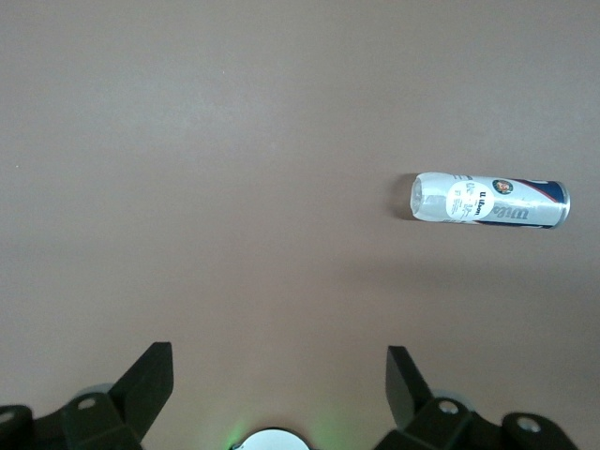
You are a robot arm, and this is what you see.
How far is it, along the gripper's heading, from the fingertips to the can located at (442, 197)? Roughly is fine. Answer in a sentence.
The along-axis distance from the fingertips to the can located at (442, 197) works out to 37 cm.
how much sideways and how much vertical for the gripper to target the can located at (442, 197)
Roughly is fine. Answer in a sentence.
The planar move that aligns the end effector with the can located at (442, 197) is 21 cm to the right and 8 cm up.
